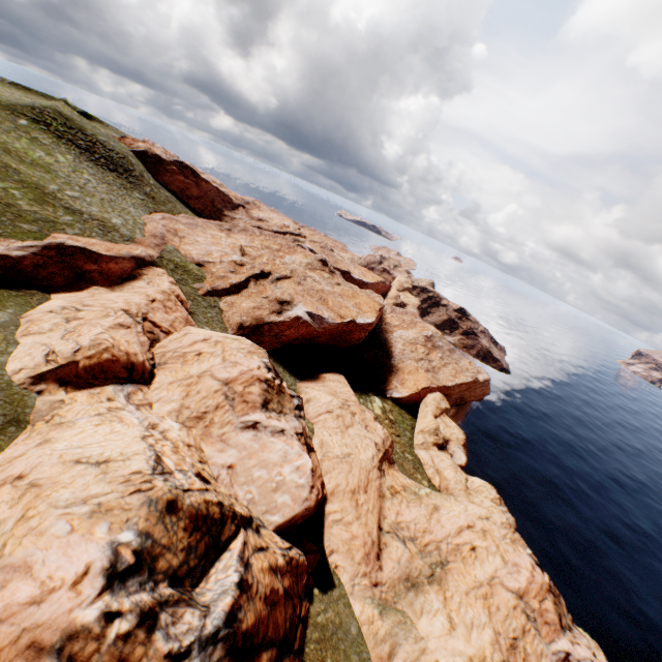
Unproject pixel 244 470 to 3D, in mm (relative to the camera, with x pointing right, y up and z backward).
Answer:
(-5378, -8662, -20609)

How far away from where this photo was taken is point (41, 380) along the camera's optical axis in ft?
60.2

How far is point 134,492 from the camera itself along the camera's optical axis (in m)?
11.6

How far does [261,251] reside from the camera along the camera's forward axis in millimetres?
62344

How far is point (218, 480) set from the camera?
1955 cm

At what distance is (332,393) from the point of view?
37188mm

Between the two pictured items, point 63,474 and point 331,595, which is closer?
point 63,474

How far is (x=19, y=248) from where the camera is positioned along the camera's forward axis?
24.7m

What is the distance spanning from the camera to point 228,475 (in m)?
20.0

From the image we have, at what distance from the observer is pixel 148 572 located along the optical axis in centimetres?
1045

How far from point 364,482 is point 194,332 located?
761 inches

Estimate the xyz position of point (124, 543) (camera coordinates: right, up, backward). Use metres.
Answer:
(-6.42, -6.61, -10.30)

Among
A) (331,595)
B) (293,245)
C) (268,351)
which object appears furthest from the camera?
(293,245)

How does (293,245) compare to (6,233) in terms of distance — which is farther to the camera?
(293,245)

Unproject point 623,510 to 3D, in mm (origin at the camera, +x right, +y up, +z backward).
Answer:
(48555, -29820, -55000)

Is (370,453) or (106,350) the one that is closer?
(106,350)

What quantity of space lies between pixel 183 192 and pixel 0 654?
74189 mm

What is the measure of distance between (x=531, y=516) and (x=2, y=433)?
55.1 meters

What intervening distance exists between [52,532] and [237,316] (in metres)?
30.5

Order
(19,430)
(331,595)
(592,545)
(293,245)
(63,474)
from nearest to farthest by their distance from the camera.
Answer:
(63,474), (19,430), (331,595), (592,545), (293,245)

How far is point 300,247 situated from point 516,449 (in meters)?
57.4

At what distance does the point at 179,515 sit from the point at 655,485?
310ft

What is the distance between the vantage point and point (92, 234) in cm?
3481
